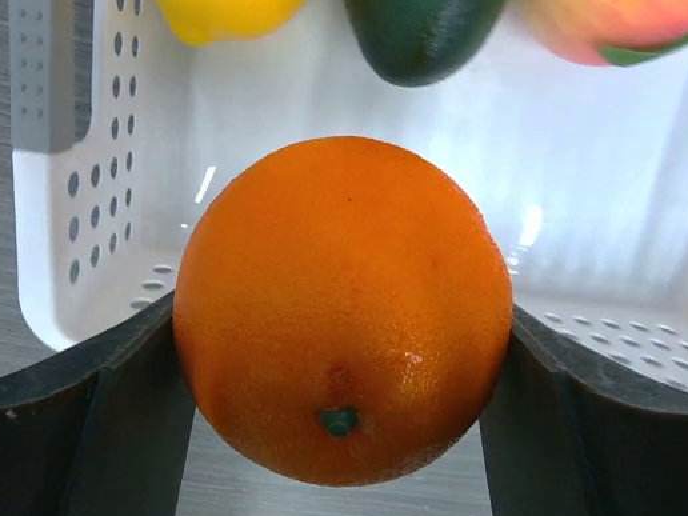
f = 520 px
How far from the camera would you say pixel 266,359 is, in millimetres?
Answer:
~93 millimetres
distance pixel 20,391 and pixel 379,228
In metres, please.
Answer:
~0.061 metres
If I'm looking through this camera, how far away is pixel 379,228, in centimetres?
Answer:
~9.5 centimetres
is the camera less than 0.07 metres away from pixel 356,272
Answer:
no
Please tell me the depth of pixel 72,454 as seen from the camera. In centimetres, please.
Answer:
~7.4 centimetres
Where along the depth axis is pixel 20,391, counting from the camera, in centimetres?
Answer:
~7.3 centimetres
